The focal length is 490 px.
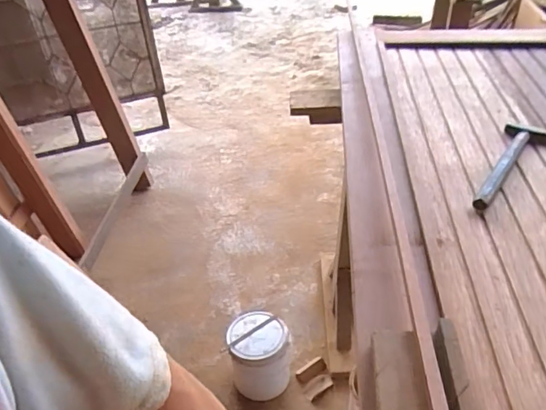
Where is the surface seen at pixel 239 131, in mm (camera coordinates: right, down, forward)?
(-178, -402, 2722)

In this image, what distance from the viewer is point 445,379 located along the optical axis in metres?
0.478

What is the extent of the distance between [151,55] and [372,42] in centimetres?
142.8

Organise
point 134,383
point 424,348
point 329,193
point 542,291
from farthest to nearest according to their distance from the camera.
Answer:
point 329,193, point 542,291, point 424,348, point 134,383

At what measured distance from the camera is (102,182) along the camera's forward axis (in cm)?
250.3

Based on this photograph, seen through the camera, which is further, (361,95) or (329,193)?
(329,193)

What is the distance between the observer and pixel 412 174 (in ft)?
2.720

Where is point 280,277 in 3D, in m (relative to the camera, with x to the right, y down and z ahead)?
(0.031, 0.283, 1.871)

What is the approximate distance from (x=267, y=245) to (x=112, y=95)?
0.954 meters

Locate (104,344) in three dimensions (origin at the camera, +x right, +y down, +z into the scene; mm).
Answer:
(-95, 79, 277)

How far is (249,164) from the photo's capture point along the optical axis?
2484 mm

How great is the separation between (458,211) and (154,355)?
22.61 inches

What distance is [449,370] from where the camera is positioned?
0.480m

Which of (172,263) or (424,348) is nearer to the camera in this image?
(424,348)

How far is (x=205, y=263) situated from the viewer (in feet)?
6.393

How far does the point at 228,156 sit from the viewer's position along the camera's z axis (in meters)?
2.574

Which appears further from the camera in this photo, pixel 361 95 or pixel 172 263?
pixel 172 263

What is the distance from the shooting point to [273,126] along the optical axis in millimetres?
2745

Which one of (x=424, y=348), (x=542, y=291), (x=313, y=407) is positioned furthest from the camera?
(x=313, y=407)

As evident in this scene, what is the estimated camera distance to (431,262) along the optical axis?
667mm

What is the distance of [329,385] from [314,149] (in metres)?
1.388

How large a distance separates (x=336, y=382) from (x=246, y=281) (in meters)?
0.554

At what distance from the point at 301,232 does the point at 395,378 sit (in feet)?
5.165
